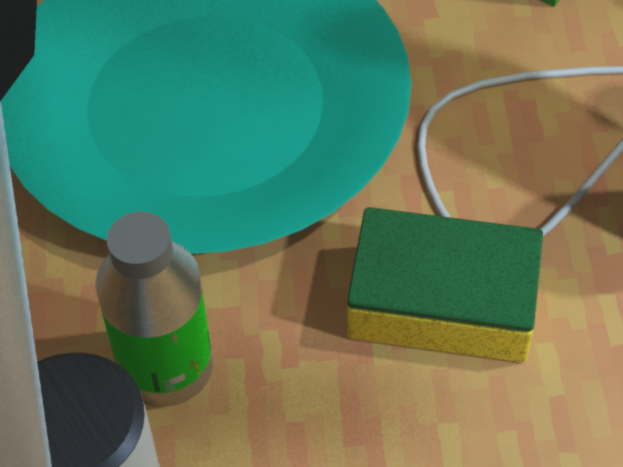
- Please report the distance between the lens and the sponge at pixel [445, 284].
- Maybe 741 millimeters.
- Find the depth of the spot at pixel [22, 194].
- About 829 millimeters.
- From the viewpoint of this shot, is the plate at pixel [206, 113] under 2000 millimeters away?
- Yes.
- Is it the spot at pixel [112, 160] or the bottle at pixel [155, 310] that's closer to the camera?
- The bottle at pixel [155, 310] is closest.
- How far back from the lens is the spot at pixel [596, 368]?
- That's 753 millimeters.
- Which object has the greater depth, the spot at pixel [150, 413] or the spot at pixel [285, 107]?
- Probably the spot at pixel [285, 107].
